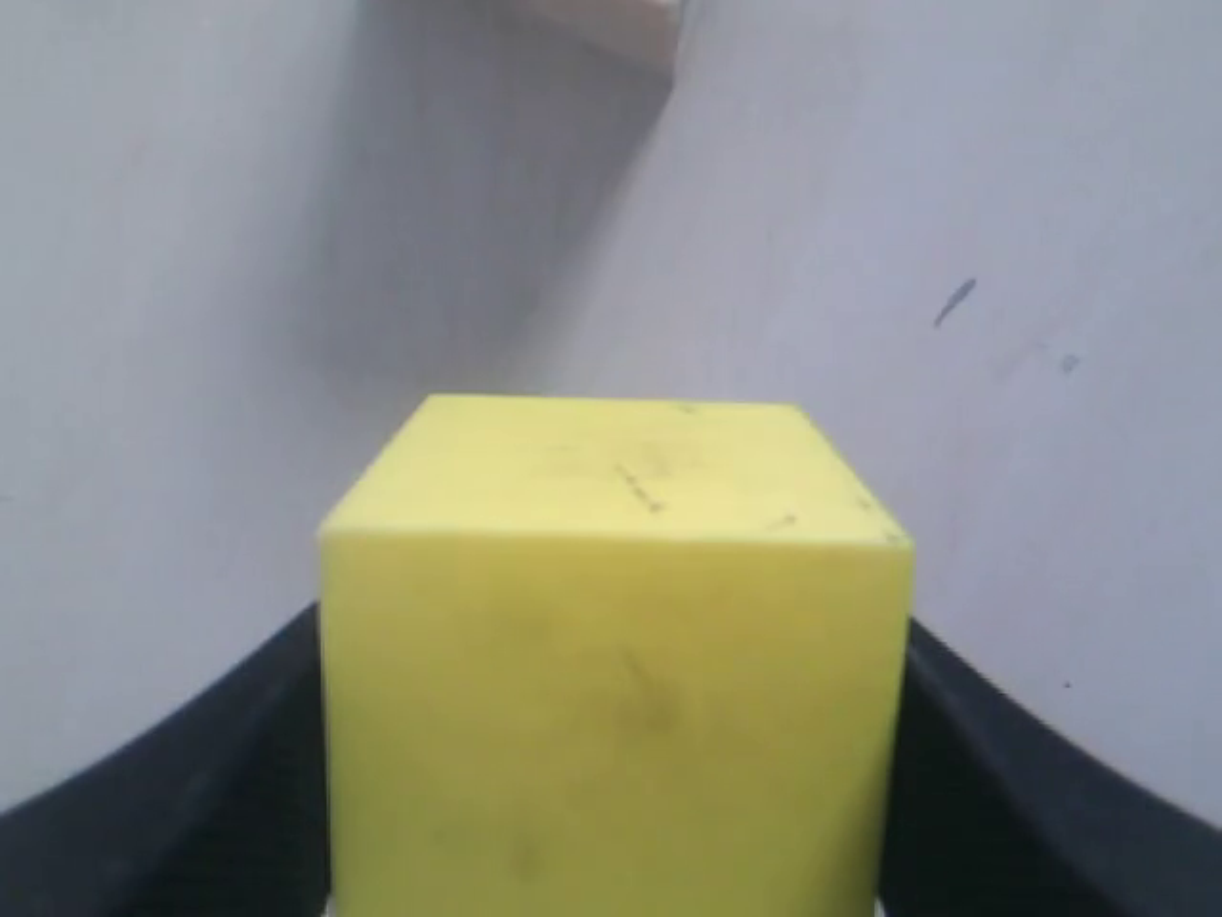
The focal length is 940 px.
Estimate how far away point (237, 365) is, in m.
0.250
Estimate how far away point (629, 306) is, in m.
0.238
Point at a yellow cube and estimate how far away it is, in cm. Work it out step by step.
Position in the image: (617, 619)
Edge pixels: (323, 656), (902, 656)
Size in the image = 902 - 323 = 579 px
Actual size ≈ 5.4 cm
Distance from the camera = focal length · actual size / size in the image = 940 · 5.4 / 579 = 8.8 cm
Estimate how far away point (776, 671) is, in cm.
8.7
